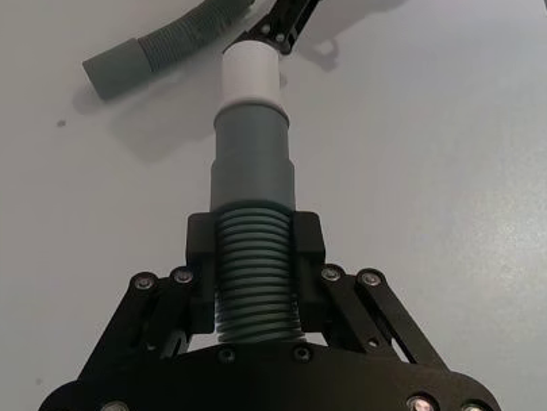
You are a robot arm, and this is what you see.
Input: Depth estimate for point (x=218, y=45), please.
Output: 14 inches
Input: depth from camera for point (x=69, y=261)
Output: 11 inches
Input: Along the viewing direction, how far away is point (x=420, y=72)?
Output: 13 inches
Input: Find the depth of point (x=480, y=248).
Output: 11 inches
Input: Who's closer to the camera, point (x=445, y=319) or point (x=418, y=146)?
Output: point (x=445, y=319)
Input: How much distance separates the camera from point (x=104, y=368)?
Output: 5 inches
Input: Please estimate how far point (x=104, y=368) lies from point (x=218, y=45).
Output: 11 inches
